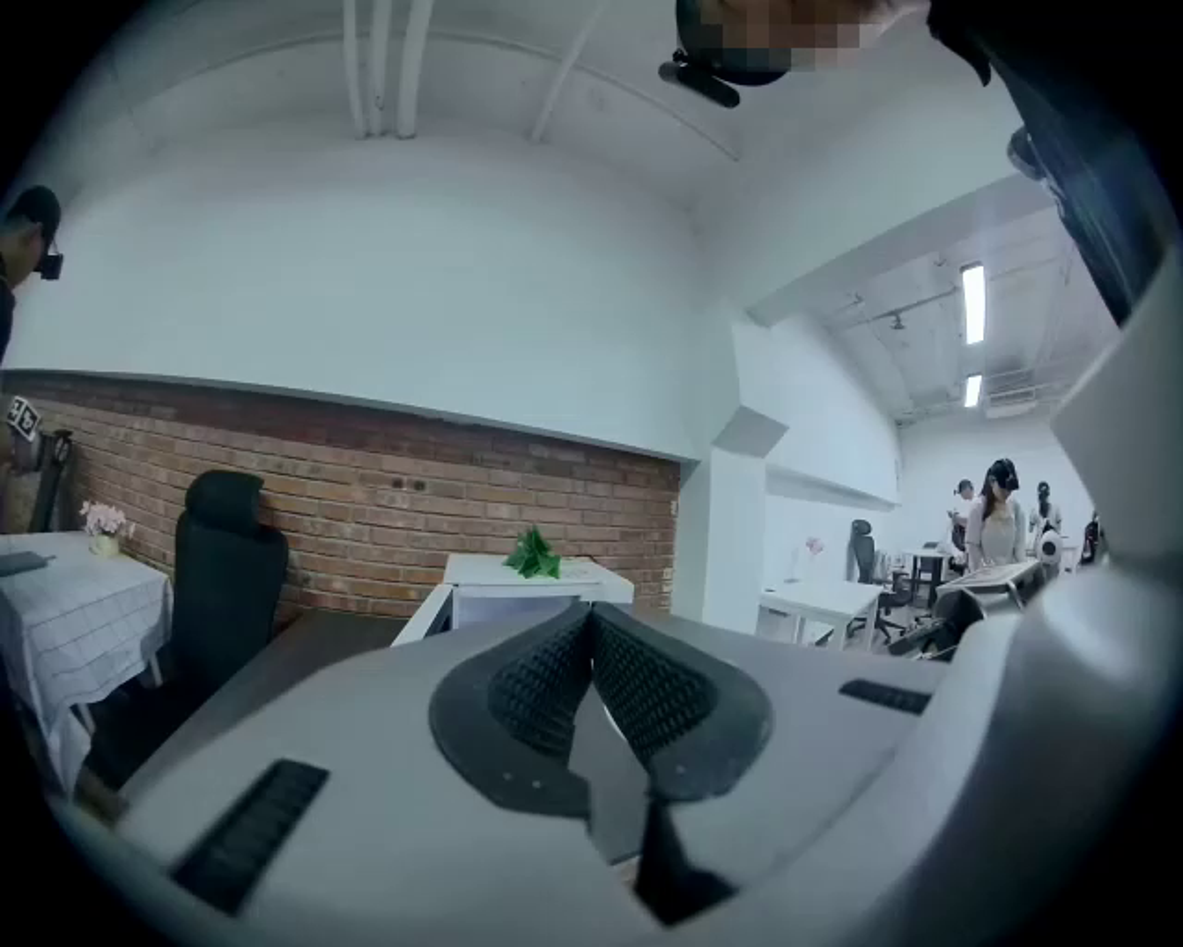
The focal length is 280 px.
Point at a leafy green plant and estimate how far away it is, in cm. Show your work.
Position in the image: (531, 557)
Edges: (517, 542), (553, 577)
Size in the image = √((553 − 517)² + (577 − 542)²) = 50 px
Real size ≈ 12.1 cm
Depth = focal length × real size / size in the image = 280 × 12.1 / 50 = 67.8 cm
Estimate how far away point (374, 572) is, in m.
0.706
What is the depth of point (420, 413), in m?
0.765
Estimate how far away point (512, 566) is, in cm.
66.2
